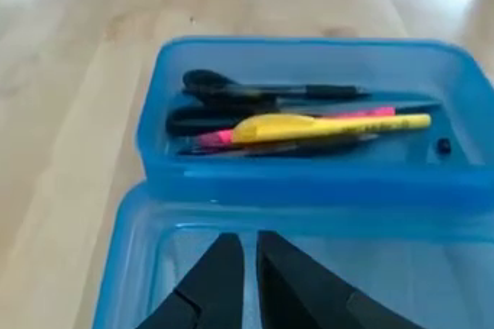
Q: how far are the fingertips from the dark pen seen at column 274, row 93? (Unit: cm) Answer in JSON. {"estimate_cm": 25.3}
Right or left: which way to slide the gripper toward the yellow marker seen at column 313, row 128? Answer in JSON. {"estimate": "right"}
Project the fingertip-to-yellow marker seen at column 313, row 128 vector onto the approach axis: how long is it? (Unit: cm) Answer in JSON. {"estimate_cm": 20.6}
